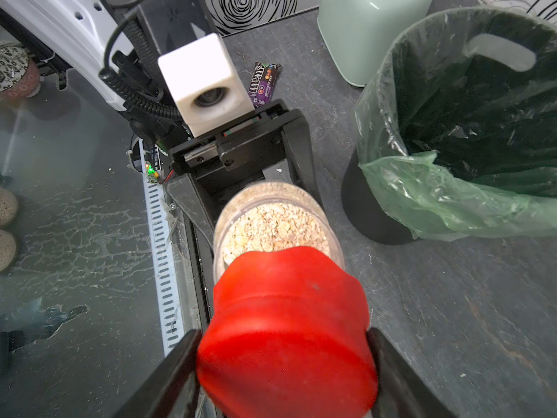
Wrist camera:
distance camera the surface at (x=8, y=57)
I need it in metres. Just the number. 0.536
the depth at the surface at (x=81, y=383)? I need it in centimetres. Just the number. 39.8
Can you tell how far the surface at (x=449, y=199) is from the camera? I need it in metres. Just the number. 0.184
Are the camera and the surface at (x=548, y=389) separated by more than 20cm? yes
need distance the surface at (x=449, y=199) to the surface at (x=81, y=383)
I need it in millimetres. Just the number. 585
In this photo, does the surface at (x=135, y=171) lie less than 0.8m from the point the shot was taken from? yes
